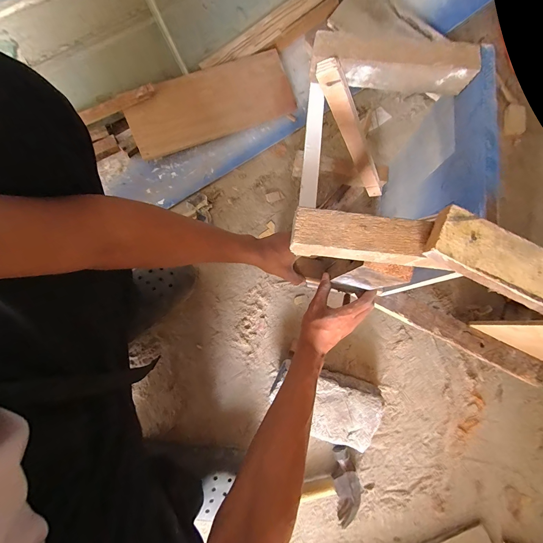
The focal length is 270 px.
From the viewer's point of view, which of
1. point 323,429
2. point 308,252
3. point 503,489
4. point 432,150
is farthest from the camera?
point 503,489

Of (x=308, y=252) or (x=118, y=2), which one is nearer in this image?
(x=308, y=252)

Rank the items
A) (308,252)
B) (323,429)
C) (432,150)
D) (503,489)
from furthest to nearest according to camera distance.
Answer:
1. (503,489)
2. (323,429)
3. (432,150)
4. (308,252)

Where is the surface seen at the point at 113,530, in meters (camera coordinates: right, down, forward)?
(-0.160, 0.262, 0.279)

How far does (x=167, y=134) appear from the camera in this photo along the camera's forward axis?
2.070 ft

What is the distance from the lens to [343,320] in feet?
1.390

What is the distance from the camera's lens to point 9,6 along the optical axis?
19.11 inches

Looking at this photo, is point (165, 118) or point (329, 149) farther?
point (329, 149)

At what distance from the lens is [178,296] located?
0.551 m

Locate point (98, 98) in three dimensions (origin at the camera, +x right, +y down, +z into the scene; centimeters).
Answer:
(-38.4, -38.5, 61.1)

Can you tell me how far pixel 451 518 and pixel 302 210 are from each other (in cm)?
68.4

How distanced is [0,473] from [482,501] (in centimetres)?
78.1

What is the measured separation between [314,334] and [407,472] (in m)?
0.394

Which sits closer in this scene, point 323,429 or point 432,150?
point 432,150

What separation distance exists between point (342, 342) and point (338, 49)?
0.513 m

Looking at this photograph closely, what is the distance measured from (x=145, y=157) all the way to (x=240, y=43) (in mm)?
358

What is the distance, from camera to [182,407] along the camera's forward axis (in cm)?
57.3

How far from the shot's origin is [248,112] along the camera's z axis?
2.137 ft

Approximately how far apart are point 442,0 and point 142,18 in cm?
75.4

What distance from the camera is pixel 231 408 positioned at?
0.570 metres

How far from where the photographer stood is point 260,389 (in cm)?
57.6

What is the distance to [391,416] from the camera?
576mm

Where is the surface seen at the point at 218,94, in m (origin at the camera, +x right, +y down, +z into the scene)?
(-0.123, -0.408, 0.632)
